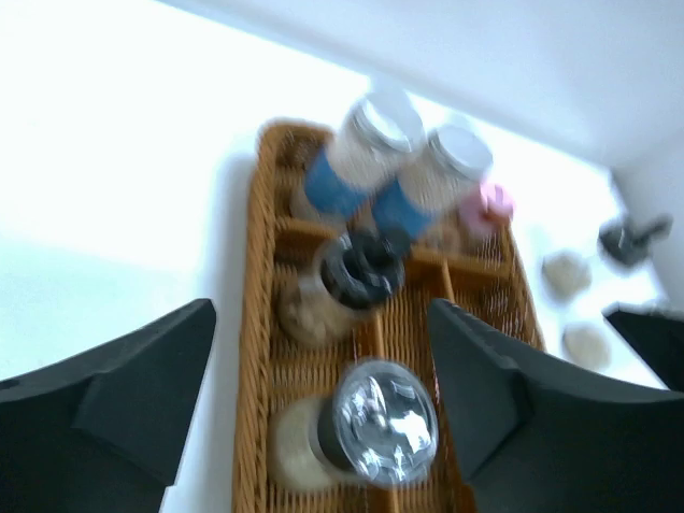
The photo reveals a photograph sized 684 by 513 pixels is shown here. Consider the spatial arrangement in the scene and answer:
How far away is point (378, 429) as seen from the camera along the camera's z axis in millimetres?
207

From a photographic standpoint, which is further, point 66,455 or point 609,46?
point 609,46

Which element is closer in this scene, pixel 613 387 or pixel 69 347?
pixel 613 387

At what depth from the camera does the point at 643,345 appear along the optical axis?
26.7cm

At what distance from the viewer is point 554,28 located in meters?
0.579

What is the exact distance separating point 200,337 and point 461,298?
0.378 m

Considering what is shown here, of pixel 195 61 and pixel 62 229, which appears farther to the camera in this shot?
pixel 195 61

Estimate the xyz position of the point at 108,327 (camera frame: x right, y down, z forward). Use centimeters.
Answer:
(-17.4, 5.3, 30.5)

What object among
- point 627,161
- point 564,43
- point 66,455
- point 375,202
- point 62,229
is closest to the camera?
point 66,455

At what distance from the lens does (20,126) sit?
34.6 cm

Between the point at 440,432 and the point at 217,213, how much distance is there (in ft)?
0.927

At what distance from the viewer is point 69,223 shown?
12.85 inches

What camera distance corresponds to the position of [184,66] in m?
0.458

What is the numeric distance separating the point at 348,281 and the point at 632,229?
1.339 feet

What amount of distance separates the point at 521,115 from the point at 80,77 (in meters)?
0.648

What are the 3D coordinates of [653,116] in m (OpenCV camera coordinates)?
(0.540, -0.243, 0.735)

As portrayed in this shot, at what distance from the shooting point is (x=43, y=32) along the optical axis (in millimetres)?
398

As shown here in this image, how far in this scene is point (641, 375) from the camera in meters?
0.560

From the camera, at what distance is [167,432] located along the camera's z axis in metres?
0.108

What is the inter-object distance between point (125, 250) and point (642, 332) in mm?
380

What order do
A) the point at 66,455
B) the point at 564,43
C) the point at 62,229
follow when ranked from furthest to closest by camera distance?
the point at 564,43
the point at 62,229
the point at 66,455

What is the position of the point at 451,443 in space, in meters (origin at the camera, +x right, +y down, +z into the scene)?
(0.094, 0.161, 0.360)

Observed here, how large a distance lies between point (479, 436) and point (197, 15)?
570 mm
